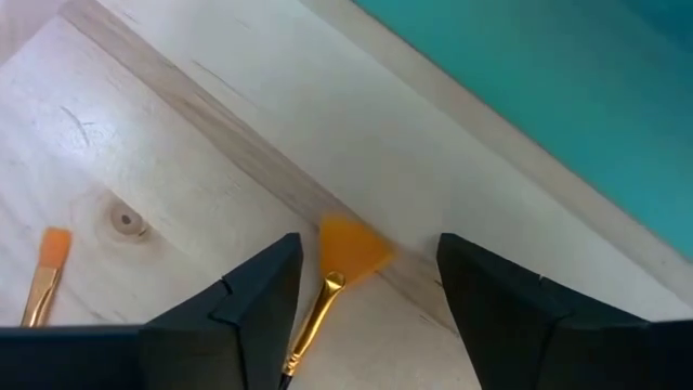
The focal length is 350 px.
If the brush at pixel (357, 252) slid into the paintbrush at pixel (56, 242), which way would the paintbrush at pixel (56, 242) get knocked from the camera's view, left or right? Left
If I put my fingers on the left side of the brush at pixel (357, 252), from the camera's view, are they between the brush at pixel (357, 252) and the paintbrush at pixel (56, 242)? Yes
